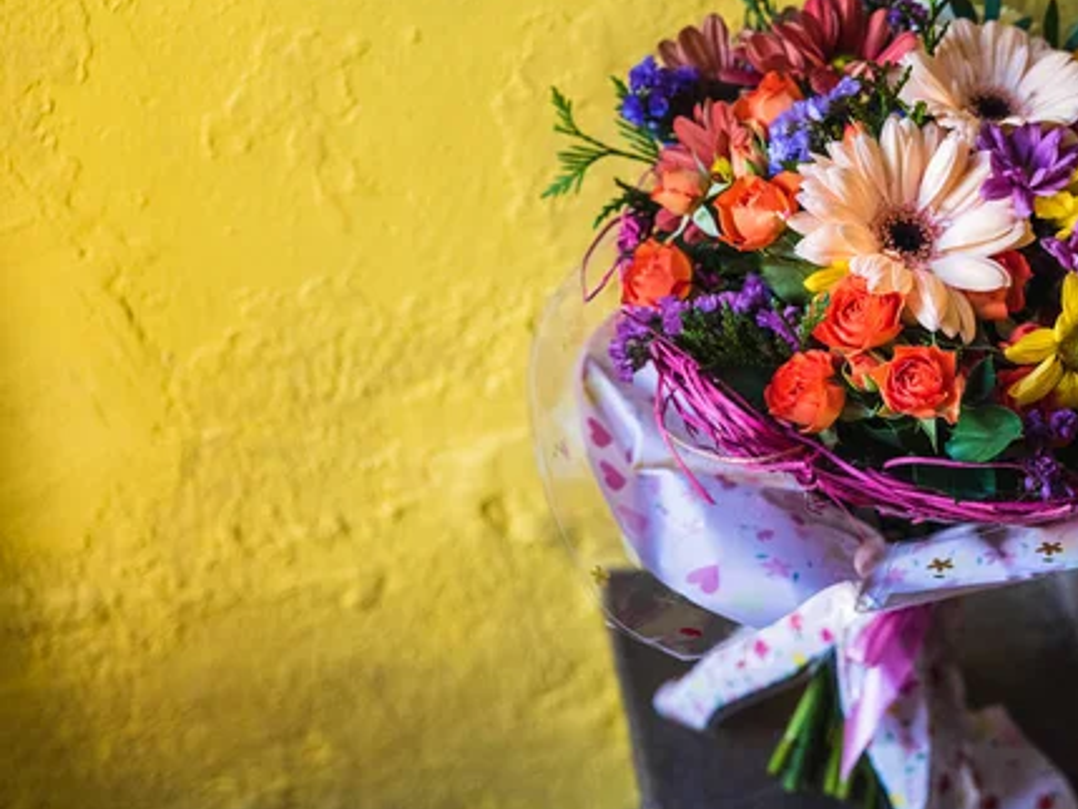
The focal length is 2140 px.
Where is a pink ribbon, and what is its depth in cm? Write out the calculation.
Location: (880, 674)
Edge pixels: (843, 775), (913, 606)
Size in the image = √((913 − 843)² + (775 − 606)²) = 183 px
Physical size ≈ 9.0 cm
Distance = focal length × physical size ÷ size in the image = 2140 × 9.0 ÷ 183 = 105.2 cm
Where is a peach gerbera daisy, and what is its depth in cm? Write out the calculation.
Location: (910, 219)
Edge pixels: (812, 162), (1008, 282)
Size in the image = √((1008 − 812)² + (282 − 162)²) = 230 px
Physical size ≈ 9.2 cm
Distance = focal length × physical size ÷ size in the image = 2140 × 9.2 ÷ 230 = 85.6 cm
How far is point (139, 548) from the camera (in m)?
1.15
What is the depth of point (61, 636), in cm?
117.6
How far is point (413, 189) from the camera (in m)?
1.08
